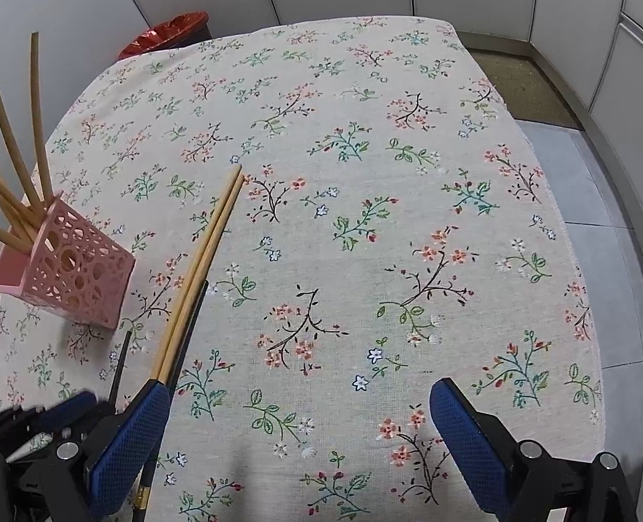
How far from the camera would you say point (184, 416) is in cm? 17.8 centimetres.
How far from the camera would you say the bench @ (406, 162) is in cm? 23.6 centimetres.
How far from the camera would you say point (346, 451) is in cm? 15.4 centimetres.
How far from the camera would you say point (512, 141) is in cm? 22.9 centimetres.
How far from the camera would you say point (176, 431) is in cm? 17.4 centimetres.
